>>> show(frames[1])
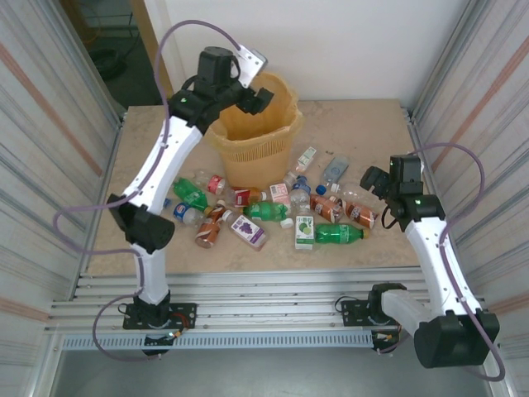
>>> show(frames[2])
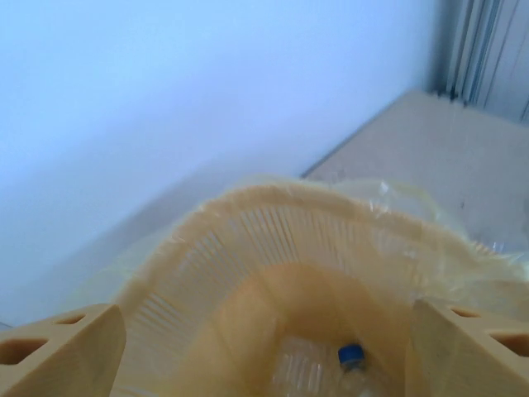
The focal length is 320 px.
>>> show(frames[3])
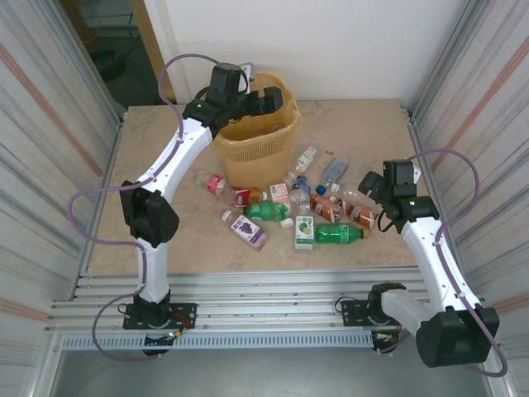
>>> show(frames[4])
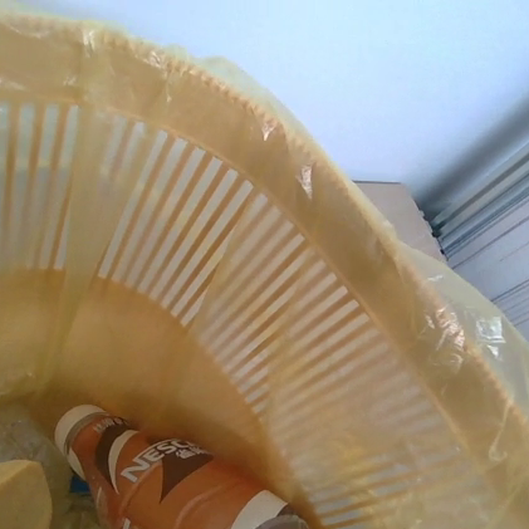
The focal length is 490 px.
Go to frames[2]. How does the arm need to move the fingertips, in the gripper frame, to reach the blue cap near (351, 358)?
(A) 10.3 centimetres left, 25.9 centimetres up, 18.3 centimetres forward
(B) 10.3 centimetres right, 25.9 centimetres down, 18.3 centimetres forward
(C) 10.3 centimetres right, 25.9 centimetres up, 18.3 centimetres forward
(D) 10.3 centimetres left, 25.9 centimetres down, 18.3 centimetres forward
(B) 10.3 centimetres right, 25.9 centimetres down, 18.3 centimetres forward
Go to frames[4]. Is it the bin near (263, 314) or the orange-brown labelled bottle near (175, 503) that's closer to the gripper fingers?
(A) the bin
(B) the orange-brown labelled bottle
(A) the bin
